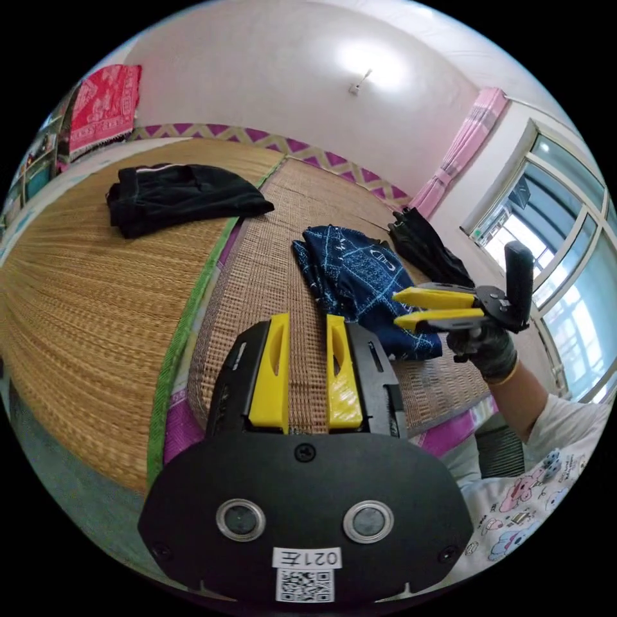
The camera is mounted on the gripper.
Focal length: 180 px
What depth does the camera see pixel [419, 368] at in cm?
33.9

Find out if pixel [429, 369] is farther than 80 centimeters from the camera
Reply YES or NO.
NO

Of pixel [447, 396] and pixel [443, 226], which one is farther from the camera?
pixel [443, 226]

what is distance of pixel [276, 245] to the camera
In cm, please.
38.4

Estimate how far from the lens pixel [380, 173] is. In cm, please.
159.7

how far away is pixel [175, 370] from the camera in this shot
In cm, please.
17.1

